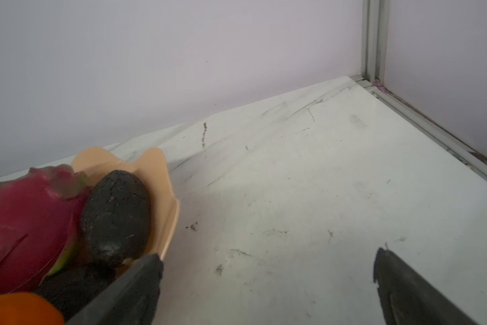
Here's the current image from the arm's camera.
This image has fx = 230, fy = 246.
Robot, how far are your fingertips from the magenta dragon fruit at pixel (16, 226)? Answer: 0.204 m
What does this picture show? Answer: A peach-coloured bowl holding a magenta dragon fruit, dark avocado-like items and something orange sits at the left of a mostly bare white surface, with dark gripper fingers at the bottom edge.
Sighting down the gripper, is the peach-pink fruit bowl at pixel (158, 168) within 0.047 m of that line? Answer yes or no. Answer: no
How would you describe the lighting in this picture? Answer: Dim and soft
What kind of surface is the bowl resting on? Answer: It rests on a white, marble-look surface with dark scuff marks.
